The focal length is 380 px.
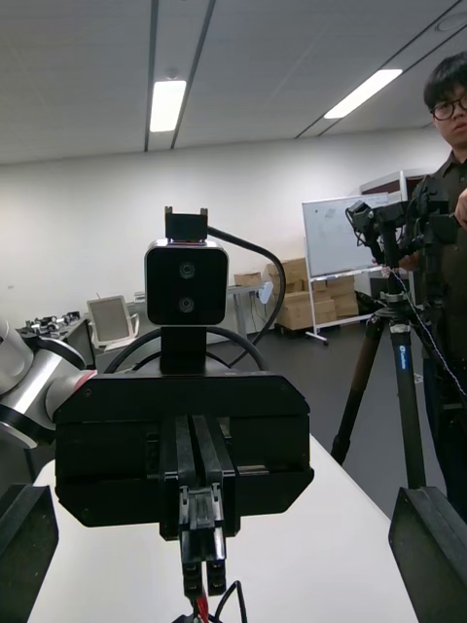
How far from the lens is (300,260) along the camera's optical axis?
16.082ft

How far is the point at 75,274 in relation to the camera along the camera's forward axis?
456.3 centimetres

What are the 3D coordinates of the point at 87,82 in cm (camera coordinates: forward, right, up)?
(311.7, -116.2, 189.8)

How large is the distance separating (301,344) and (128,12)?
3561mm

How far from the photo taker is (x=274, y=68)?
336.6 centimetres

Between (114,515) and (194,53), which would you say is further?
(194,53)

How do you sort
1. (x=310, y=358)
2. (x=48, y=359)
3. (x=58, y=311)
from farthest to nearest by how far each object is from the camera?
1. (x=58, y=311)
2. (x=310, y=358)
3. (x=48, y=359)

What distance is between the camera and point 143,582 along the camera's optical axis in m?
0.611

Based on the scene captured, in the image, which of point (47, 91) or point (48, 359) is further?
point (47, 91)

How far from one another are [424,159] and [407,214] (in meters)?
5.428

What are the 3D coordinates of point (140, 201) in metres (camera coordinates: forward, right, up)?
(4.691, -1.075, 1.371)

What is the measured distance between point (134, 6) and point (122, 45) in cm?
38.0

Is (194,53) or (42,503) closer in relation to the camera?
(42,503)

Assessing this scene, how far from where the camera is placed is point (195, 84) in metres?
3.430

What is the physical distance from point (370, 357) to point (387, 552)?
0.573m

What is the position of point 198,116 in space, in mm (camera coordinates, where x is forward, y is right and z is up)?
(4061, -311, 2097)

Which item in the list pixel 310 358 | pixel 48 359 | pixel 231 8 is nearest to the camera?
pixel 48 359

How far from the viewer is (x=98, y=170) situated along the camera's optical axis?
181.38 inches

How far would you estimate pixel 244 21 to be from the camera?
8.898 feet

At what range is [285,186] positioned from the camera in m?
5.008

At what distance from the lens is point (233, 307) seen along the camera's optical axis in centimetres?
497.4

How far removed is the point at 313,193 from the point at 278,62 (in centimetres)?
200.0

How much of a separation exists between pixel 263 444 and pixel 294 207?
16.830 feet
